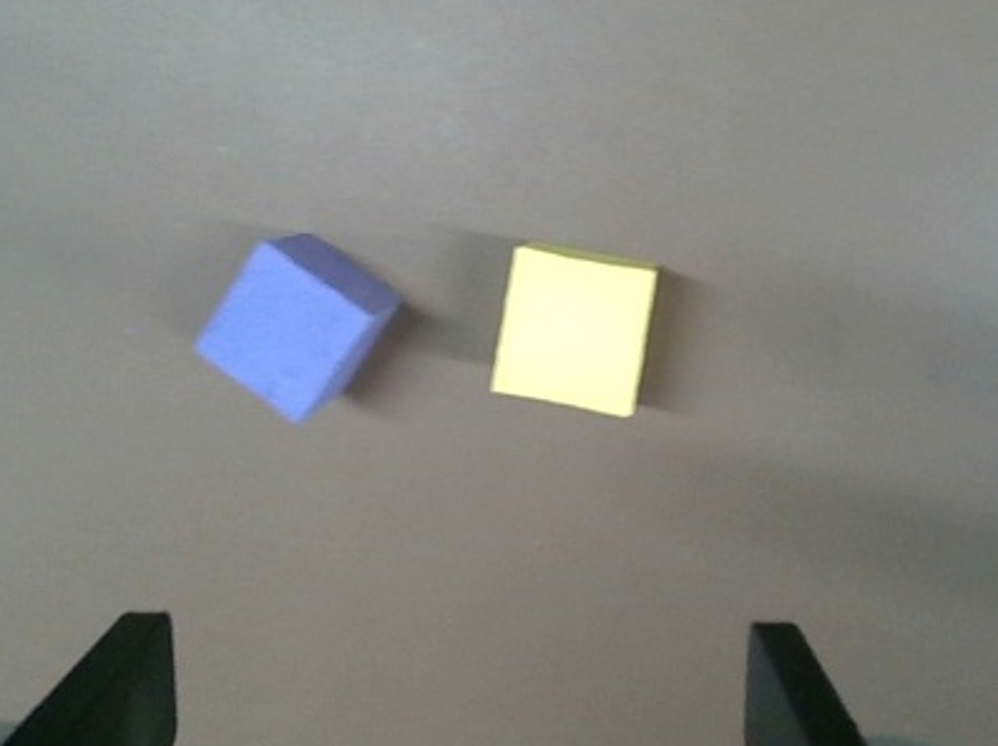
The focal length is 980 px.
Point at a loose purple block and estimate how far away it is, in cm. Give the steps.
Position in the image: (292, 325)
Edge pixels: (255, 394), (352, 259)
Size in the image = √((352 - 255)² + (394 - 259)²) = 166 px
Actual size ≈ 7.9 cm
Depth = focal length · actual size / size in the image = 980 · 7.9 / 166 = 46.6 cm
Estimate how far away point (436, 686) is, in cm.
50.6
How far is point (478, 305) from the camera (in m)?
0.48
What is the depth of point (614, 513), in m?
0.48
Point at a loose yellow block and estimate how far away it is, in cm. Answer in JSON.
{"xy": [576, 330], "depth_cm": 41.5}
